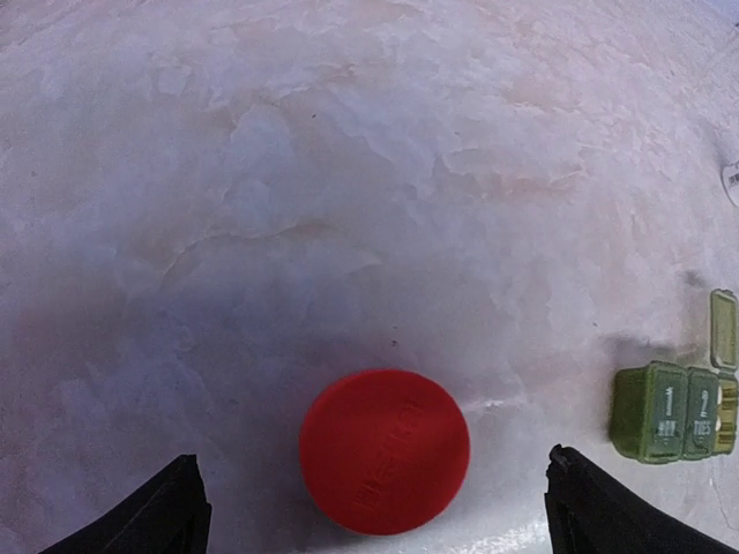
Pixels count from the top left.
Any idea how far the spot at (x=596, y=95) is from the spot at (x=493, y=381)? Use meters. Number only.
0.178
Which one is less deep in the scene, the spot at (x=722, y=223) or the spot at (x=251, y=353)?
spot at (x=251, y=353)
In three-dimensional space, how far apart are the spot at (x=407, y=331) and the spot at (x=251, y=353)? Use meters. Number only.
0.053
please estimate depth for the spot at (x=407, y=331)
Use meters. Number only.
0.139
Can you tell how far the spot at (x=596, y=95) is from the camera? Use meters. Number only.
0.197
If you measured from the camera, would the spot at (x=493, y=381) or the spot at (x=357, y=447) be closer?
spot at (x=357, y=447)
